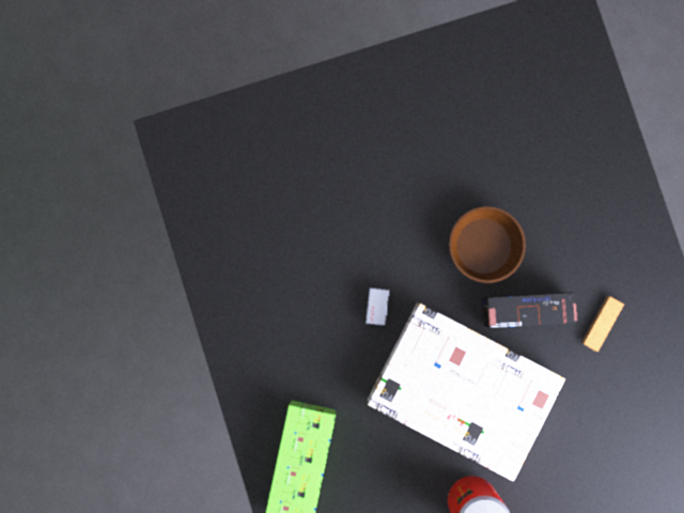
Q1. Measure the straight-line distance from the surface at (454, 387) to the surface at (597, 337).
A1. 23.6 cm.

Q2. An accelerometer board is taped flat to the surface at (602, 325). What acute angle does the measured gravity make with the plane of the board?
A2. 89 degrees.

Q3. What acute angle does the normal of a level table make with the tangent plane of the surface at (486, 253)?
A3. 90 degrees.

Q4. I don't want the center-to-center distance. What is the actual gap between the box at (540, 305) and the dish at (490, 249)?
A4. 2.2 cm.

